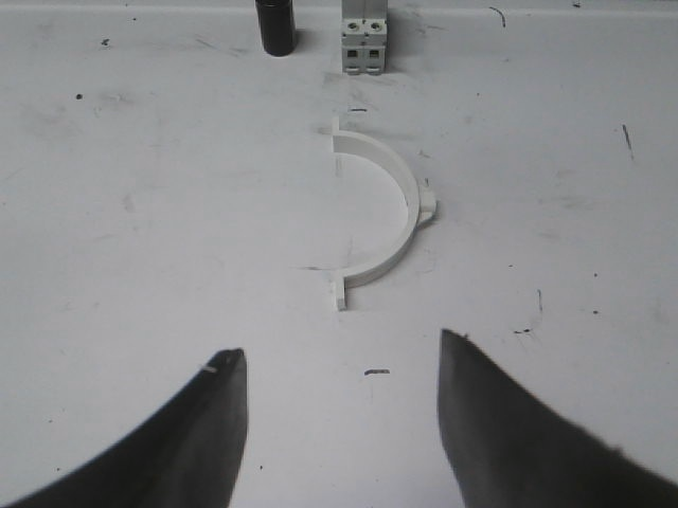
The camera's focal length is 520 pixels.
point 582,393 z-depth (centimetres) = 32.0
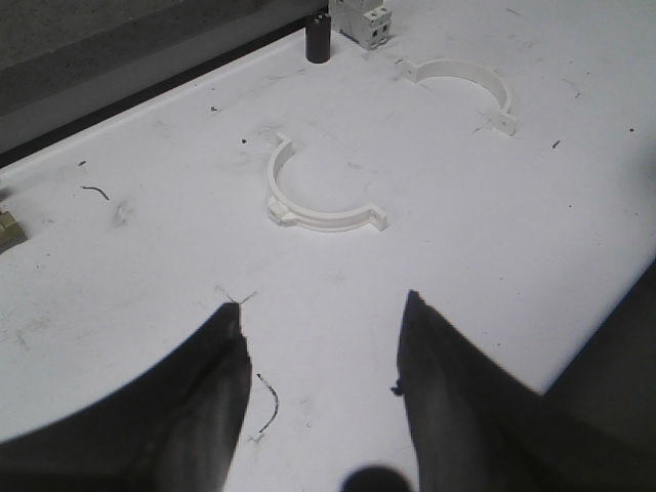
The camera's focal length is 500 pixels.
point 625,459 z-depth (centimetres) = 6.3
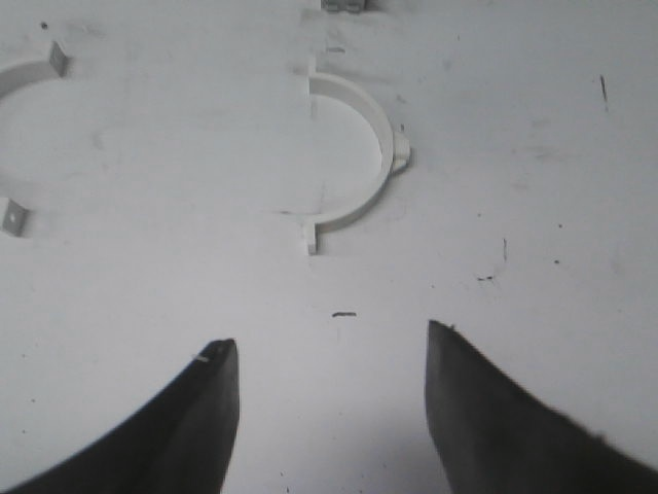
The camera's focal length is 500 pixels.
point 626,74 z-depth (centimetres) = 40.1
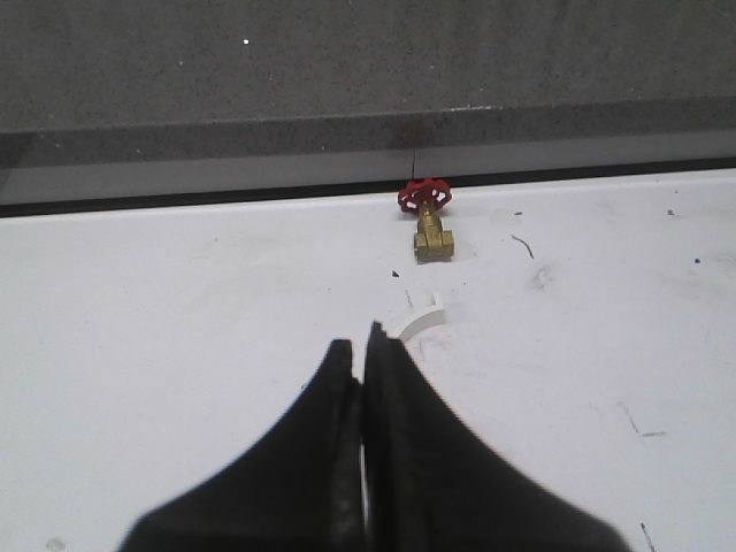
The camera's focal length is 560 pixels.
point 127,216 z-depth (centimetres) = 55.1
